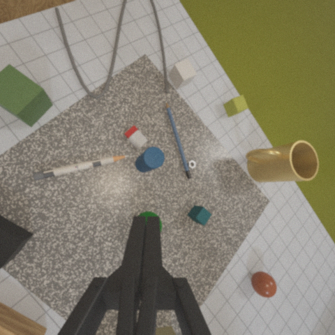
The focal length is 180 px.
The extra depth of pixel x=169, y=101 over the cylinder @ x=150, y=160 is 4 in.
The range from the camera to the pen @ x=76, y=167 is 10 in.
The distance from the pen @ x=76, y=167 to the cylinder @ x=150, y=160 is 4 in.
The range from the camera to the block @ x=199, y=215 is 11 in.
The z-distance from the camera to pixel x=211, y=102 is 14 in.
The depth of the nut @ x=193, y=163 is 13 in.
